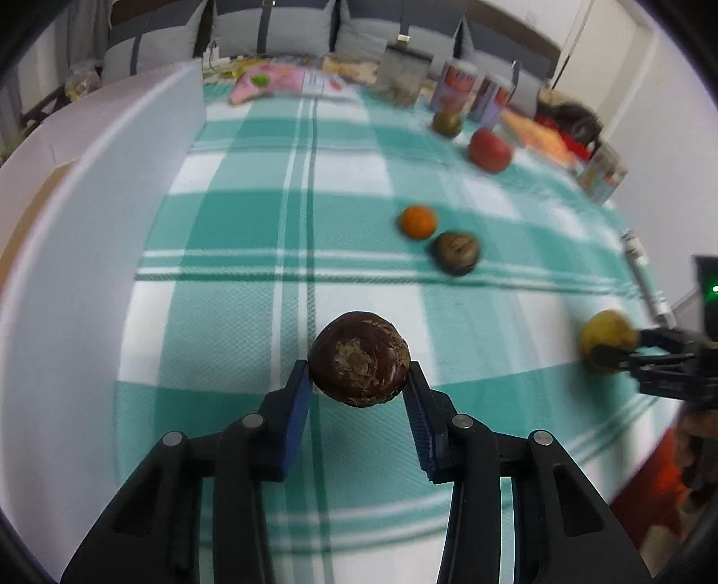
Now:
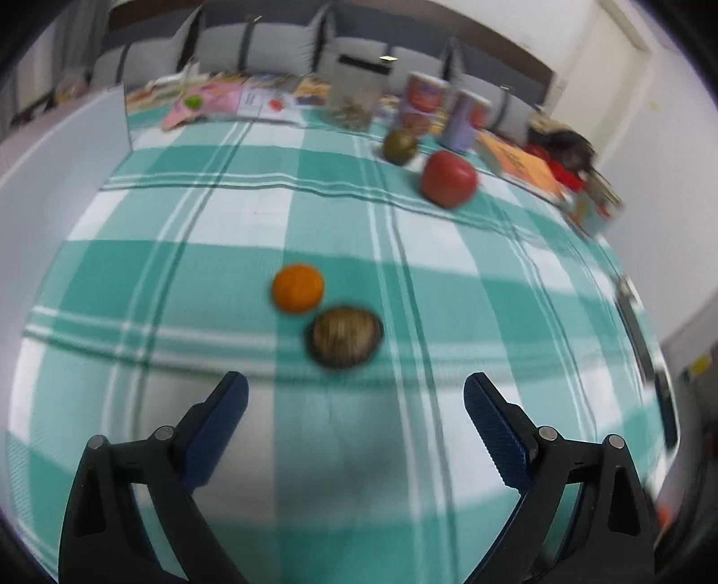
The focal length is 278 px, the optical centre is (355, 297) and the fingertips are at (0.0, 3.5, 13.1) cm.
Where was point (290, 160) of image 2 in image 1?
[367, 131]
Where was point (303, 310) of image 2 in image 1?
[425, 236]
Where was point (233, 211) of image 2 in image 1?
[341, 169]
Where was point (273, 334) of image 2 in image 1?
[408, 252]
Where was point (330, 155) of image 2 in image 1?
[395, 127]
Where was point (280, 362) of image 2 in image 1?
[419, 270]
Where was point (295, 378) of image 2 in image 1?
[431, 280]
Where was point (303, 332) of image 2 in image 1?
[428, 250]
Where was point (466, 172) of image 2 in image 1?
[503, 146]
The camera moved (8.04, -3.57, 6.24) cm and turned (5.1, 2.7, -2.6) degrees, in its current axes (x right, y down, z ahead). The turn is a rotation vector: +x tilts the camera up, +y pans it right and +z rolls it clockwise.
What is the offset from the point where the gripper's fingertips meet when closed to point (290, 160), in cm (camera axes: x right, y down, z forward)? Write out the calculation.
Match in image 1: (367, 131)
Lens distortion: too large to triangulate
Depth by eye ~ 27.1 cm
Right of the camera ~ -7.2 cm
Down from the camera ~ -15.0 cm
From the fingertips = (right, down, depth) - fingertips = (-7.2, -15.0, 27.1) - (0.0, 3.5, 13.1) = (-7.2, -18.5, 14.0) cm
Between the fingers? no
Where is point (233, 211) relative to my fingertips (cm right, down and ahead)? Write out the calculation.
Match in image 1: (341, 169)
Lens distortion: too large to triangulate
Depth by eye ~ 20.6 cm
Right of the camera ~ -10.1 cm
Down from the camera ~ -7.1 cm
From the fingertips = (right, down, depth) - fingertips = (-10.1, -7.1, 20.6) - (0.0, 3.5, 13.1) = (-10.1, -10.6, 7.5) cm
Between the fingers? no
